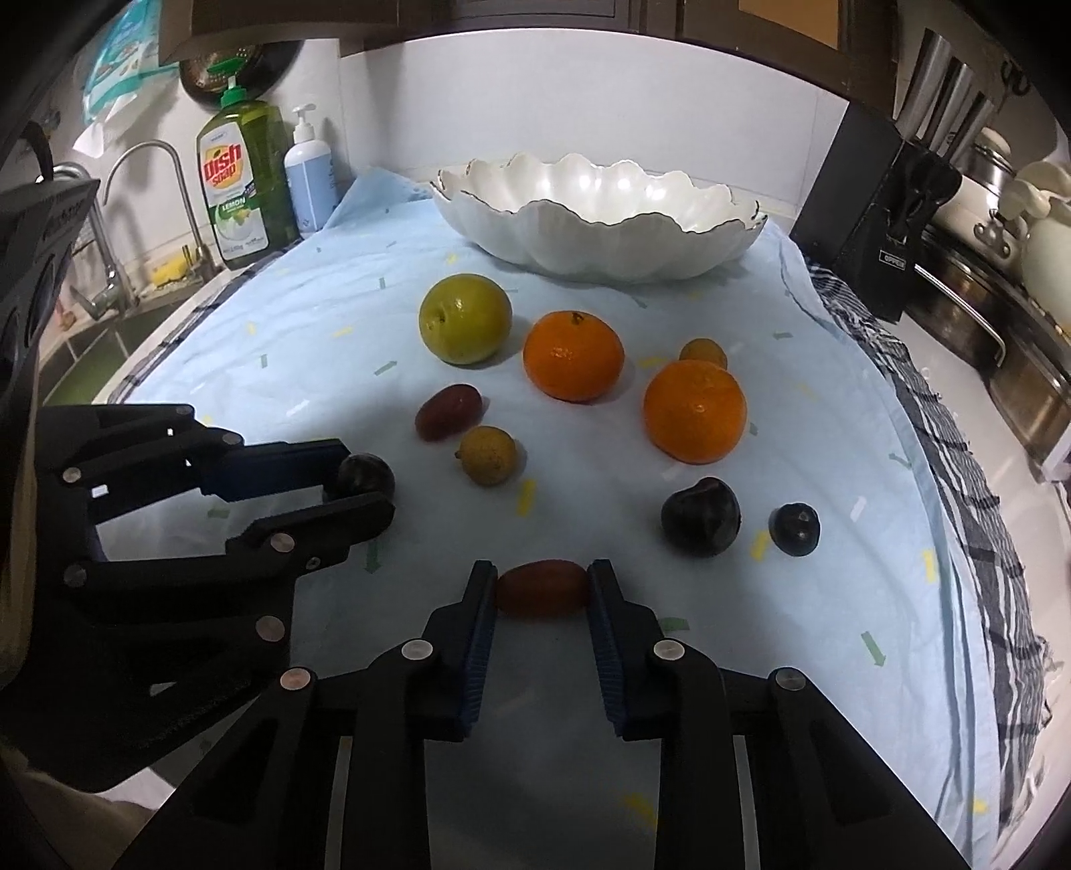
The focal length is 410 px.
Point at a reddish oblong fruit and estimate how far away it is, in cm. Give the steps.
Pixel: (544, 589)
Edges: (539, 560), (544, 620)
Size in the image = √((544 − 539)² + (620 − 560)²) = 60 px
Physical size ≈ 1.8 cm
Distance from the camera = focal length × physical size ÷ size in the image = 410 × 1.8 ÷ 60 = 12.3 cm
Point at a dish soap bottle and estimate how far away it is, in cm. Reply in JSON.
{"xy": [245, 177], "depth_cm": 29.1}
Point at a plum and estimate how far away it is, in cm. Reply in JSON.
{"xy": [365, 474], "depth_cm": 13.4}
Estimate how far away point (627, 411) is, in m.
0.18
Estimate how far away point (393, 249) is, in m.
0.33
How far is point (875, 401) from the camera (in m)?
0.18
